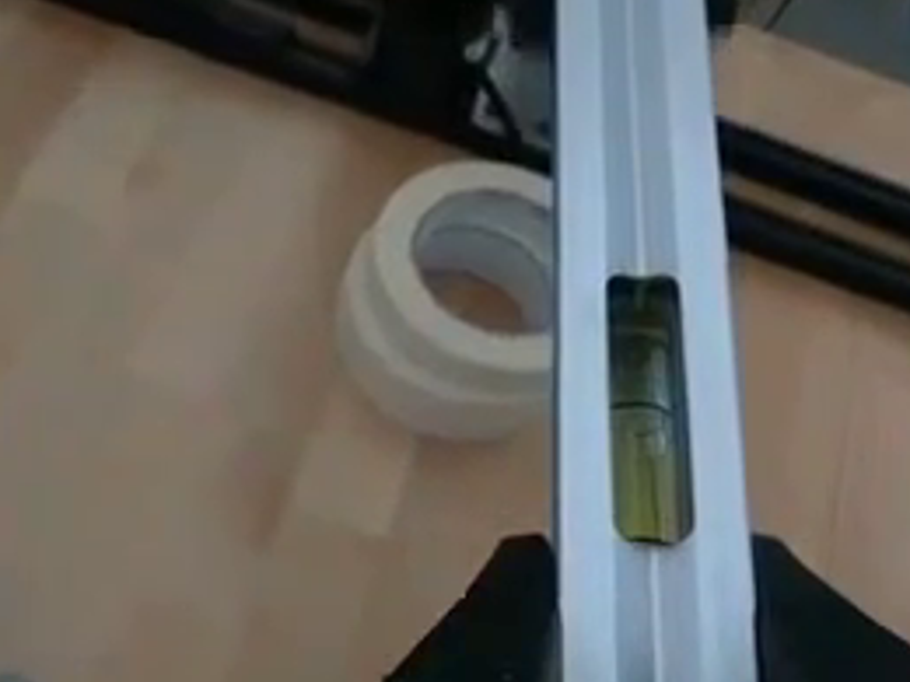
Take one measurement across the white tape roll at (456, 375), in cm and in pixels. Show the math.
Real size ≈ 12.1 cm
Edges: (446, 166), (446, 435)
Size in pixels = 435 - 166 = 269 px
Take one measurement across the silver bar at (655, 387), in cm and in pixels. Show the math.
Real size ≈ 1.6 cm
Edges: (556, 389), (738, 387)
Size in pixels = √((738 - 556)² + (389 - 387)²) = 182 px
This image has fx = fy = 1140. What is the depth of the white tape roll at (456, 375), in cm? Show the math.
Distance from the camera = focal length · real size / size in pixels = 1140 · 12.1 / 269 = 51.3 cm
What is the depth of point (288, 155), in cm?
57.5
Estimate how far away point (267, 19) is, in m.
0.59
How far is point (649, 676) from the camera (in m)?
0.09
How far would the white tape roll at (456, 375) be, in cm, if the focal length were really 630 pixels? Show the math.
Distance from the camera = focal length · real size / size in pixels = 630 · 12.1 / 269 = 28.3 cm
